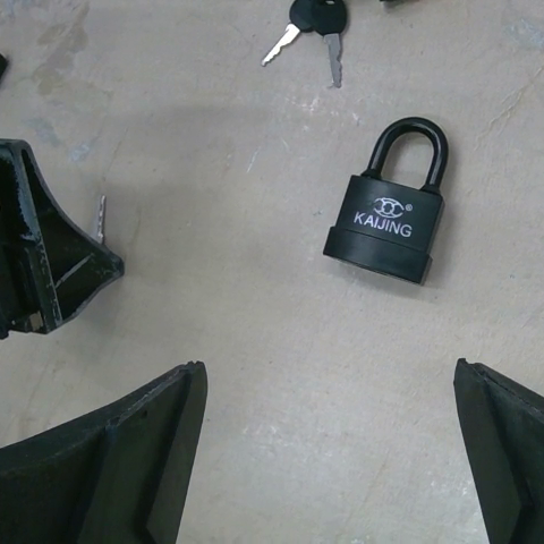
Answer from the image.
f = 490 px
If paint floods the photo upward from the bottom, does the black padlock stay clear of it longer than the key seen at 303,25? no
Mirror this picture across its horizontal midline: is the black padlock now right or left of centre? right
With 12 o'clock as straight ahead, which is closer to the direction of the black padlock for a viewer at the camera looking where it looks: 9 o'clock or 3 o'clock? 3 o'clock
